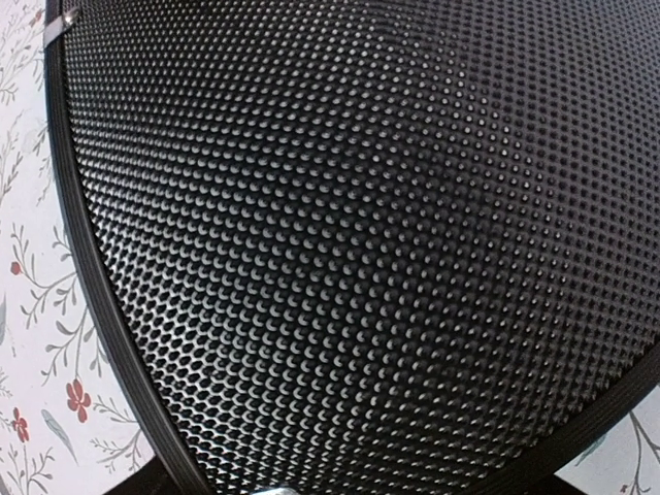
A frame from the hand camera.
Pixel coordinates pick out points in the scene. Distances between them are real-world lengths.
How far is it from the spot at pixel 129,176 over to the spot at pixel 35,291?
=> 0.128 m
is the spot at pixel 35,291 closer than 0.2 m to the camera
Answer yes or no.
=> yes
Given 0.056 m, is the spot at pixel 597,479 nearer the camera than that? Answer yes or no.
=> no
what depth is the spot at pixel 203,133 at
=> 0.060 m
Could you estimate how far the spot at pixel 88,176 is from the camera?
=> 0.061 m
